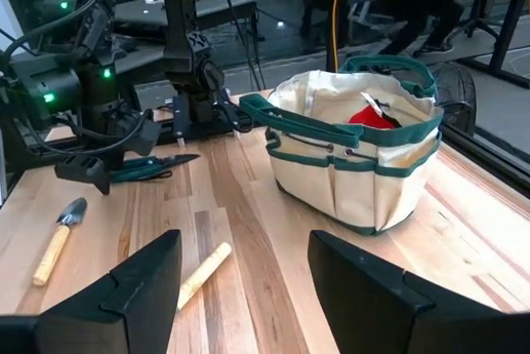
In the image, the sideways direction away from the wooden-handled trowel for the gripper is right.
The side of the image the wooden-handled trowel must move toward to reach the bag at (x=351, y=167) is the right.
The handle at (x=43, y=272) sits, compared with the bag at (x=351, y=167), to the left in the photo.
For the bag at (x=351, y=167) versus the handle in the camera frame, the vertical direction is up.
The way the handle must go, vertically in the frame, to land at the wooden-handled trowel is up.
